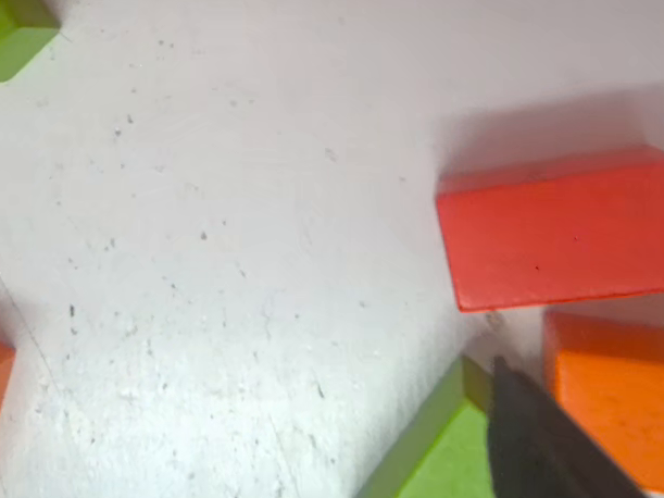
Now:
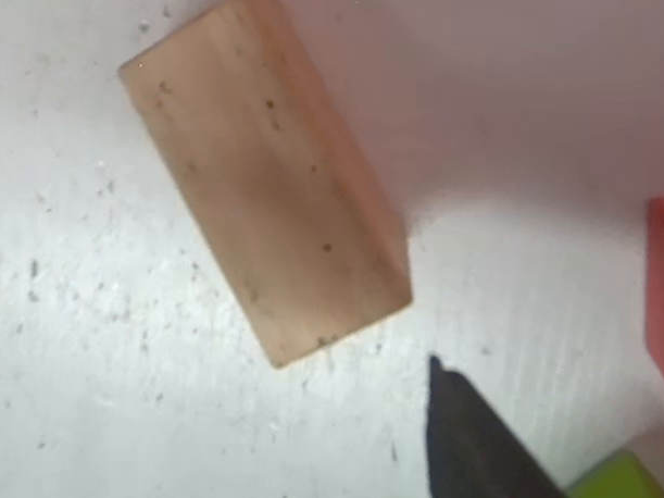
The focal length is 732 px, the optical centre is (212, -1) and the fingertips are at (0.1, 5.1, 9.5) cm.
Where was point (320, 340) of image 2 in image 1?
[263, 321]
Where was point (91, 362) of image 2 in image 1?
[117, 370]
